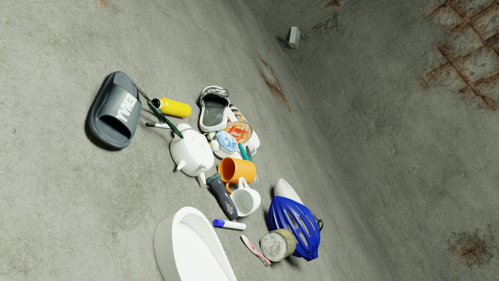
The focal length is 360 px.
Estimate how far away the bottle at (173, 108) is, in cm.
104.3
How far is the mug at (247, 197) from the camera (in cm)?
109.0
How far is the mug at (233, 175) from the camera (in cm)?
112.8
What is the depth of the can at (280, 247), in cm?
110.7
